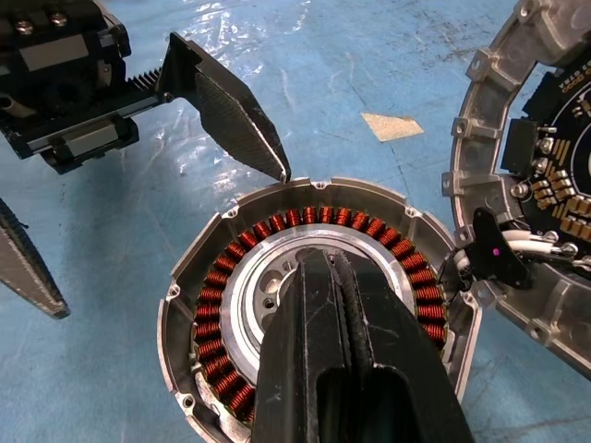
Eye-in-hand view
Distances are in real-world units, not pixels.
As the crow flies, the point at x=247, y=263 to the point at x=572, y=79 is 9.9 cm.
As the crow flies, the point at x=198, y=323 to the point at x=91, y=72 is 10.2 cm.
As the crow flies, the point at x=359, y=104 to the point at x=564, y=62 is 13.6 cm.
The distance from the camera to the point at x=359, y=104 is 21.1 cm.
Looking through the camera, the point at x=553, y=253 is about 8.5 cm away.
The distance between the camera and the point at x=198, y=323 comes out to 11.3 cm.
